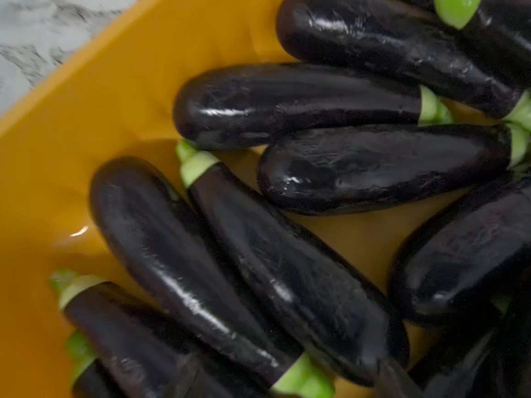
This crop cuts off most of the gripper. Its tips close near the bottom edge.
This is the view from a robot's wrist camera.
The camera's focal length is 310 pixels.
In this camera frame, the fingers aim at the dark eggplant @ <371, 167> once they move up.
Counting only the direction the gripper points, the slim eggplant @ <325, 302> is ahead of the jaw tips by 0.04 metres.
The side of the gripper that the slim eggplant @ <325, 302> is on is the right.
